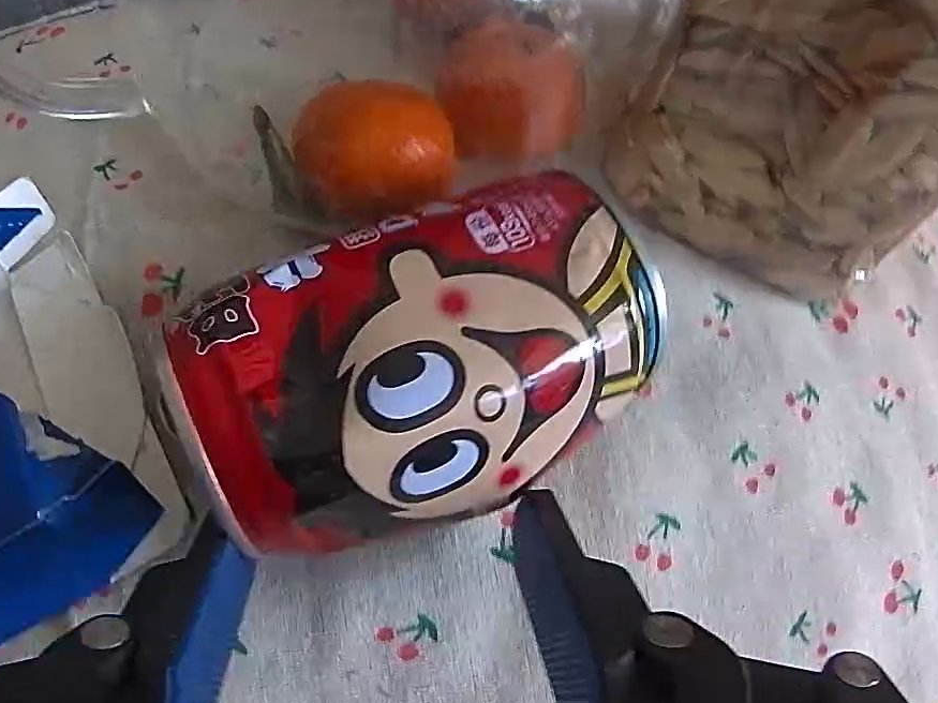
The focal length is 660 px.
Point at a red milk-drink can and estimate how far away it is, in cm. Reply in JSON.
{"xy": [385, 380], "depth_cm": 10.1}
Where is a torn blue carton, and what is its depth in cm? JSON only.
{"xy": [10, 496], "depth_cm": 11.3}
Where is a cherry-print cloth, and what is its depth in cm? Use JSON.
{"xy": [879, 473], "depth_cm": 14.1}
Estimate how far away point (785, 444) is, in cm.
14.5
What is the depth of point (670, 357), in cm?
15.4
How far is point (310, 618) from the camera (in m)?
0.13
